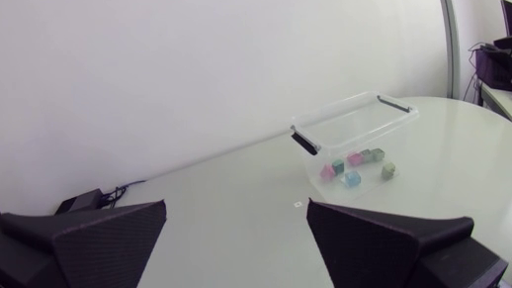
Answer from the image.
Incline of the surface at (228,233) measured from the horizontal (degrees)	0
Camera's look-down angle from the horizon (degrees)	27
